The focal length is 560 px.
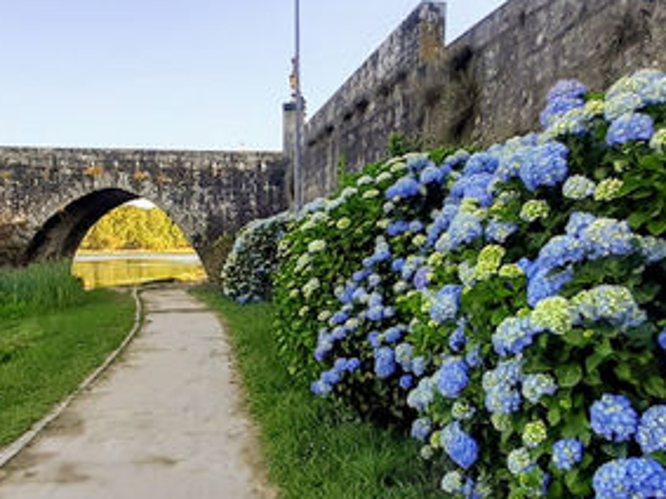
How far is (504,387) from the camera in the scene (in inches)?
64.8

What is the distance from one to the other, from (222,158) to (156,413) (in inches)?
558

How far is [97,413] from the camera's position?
4.28 metres

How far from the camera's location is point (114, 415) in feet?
13.9

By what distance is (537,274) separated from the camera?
1657 mm

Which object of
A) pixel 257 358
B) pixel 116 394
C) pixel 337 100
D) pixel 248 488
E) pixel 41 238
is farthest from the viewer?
pixel 41 238

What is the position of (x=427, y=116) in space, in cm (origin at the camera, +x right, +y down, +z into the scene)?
(115, -167, 722)

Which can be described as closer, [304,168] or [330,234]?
[330,234]

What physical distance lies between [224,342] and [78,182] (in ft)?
37.2

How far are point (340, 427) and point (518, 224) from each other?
216 cm

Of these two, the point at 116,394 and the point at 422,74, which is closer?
the point at 116,394

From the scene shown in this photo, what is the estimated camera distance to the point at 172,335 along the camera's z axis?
7914 millimetres

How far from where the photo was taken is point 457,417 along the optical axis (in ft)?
6.34

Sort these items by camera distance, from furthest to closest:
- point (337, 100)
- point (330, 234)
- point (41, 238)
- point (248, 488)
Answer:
point (41, 238) → point (337, 100) → point (330, 234) → point (248, 488)

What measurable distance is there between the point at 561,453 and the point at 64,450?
3.19m

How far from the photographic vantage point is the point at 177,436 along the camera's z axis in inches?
151

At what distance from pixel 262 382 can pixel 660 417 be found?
3975 millimetres

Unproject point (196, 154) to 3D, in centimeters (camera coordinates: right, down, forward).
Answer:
(-437, -299, 1750)

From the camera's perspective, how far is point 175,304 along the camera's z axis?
12.2 meters

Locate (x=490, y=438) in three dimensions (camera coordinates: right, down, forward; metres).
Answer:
(0.52, 0.64, 1.91)

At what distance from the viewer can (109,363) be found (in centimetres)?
600

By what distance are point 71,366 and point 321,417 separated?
3386mm
